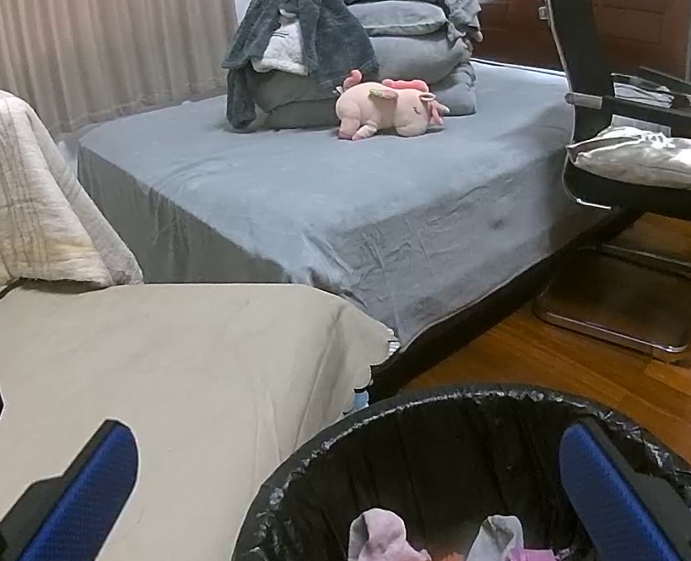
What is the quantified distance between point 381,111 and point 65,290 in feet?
3.19

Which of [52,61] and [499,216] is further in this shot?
[52,61]

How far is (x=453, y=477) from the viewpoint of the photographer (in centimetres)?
42.6

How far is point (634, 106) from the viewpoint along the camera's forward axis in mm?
940

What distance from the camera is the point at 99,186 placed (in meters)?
1.79

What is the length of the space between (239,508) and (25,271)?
55.0 centimetres

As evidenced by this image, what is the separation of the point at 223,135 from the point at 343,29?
517mm

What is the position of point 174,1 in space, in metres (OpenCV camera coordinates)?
(-0.931, -1.515, 2.404)

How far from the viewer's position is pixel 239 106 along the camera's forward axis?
1.65 metres

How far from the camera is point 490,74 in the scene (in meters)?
2.12

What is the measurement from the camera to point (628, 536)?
0.09 m

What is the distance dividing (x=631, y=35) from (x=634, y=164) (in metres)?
1.36

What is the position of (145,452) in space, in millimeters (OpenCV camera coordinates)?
(-179, 154, 421)

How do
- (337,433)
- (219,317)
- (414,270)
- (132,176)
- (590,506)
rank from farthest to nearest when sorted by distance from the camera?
(132,176), (414,270), (219,317), (337,433), (590,506)

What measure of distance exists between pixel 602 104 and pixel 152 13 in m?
2.34

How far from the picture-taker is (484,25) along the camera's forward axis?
2.52 m

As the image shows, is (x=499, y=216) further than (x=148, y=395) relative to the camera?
Yes

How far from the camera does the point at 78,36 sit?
2.16m

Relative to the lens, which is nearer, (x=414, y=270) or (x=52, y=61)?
(x=414, y=270)

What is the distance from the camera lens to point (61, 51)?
2.13 meters

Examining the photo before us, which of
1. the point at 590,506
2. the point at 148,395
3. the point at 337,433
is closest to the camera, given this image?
the point at 590,506

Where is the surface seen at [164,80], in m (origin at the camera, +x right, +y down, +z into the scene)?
(-0.987, -1.092, 2.558)

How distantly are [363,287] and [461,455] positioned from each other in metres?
0.56
